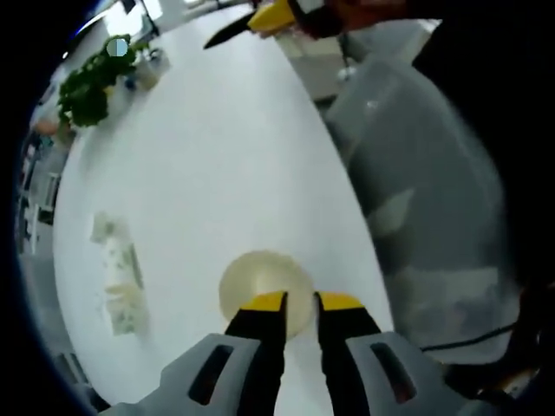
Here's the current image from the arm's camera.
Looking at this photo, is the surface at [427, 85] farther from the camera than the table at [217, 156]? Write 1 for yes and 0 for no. 0
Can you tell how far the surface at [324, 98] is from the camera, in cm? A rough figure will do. It's roughly 77 centimeters from the lens.
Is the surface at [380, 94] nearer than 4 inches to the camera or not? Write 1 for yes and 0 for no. 0
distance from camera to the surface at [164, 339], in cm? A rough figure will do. Around 19 centimeters.
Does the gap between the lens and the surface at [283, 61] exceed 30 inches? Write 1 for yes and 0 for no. 0
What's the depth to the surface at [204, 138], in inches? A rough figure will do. Maybe 11 inches.
